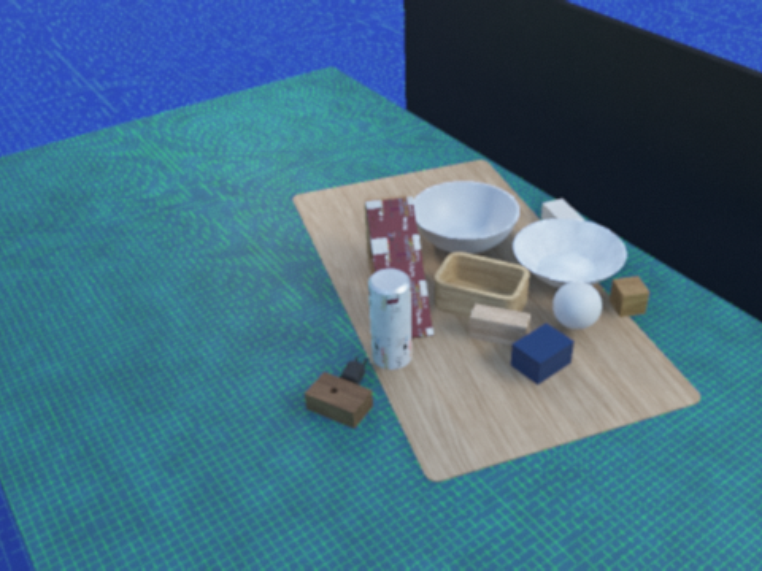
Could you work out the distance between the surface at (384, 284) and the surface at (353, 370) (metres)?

0.12 meters

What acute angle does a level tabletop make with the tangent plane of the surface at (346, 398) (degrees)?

1 deg

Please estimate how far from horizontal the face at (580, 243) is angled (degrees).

44 deg

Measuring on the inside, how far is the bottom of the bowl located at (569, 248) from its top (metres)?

0.04 meters

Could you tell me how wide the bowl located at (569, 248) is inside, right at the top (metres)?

0.16 meters

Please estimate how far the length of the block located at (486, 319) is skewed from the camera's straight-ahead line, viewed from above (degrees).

69 deg

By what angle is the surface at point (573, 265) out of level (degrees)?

0 deg

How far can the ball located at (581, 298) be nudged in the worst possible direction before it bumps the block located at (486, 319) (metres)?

0.04 meters

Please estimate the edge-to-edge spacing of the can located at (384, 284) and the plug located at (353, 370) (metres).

0.01 meters

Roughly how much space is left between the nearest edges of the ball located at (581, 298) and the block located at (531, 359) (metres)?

0.03 meters

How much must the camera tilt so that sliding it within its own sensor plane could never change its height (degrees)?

53 deg

